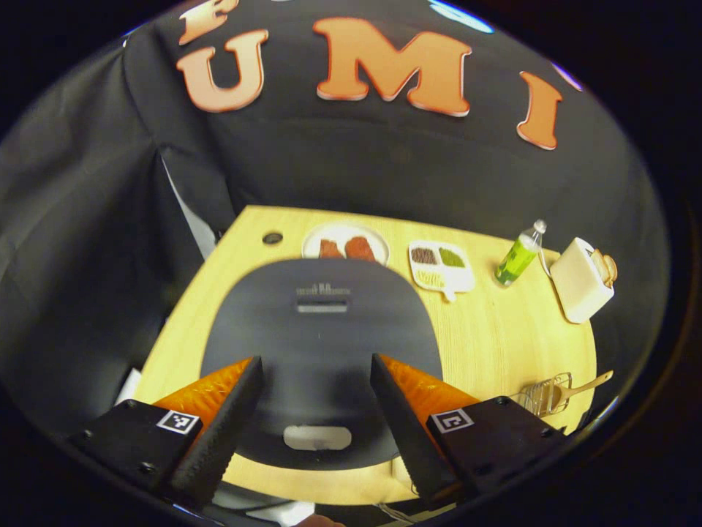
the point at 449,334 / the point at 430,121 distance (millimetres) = 526
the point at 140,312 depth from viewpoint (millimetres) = 619
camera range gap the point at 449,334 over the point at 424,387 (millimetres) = 305
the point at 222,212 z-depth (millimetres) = 916
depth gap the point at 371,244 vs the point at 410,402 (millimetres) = 478
